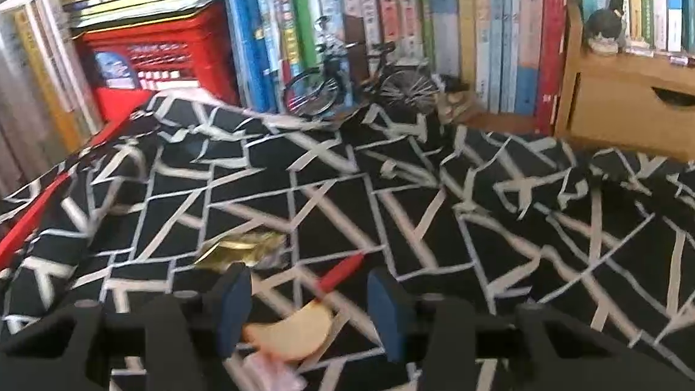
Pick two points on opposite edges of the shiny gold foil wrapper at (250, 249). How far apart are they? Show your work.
Real size ≈ 6.8 cm
Opposite edges: (198, 255), (281, 247)
Size in the image = √((281 - 198)² + (255 - 247)²) = 83 px
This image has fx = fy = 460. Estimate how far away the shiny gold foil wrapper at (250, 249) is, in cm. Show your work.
Depth = focal length × real size / size in the image = 460 × 6.8 / 83 = 37.7 cm
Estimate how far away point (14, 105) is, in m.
0.462
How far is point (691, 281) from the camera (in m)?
0.267
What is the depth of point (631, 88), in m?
0.360
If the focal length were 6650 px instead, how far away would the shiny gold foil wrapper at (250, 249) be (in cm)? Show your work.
Depth = focal length × real size / size in the image = 6650 × 6.8 / 83 = 544.8 cm
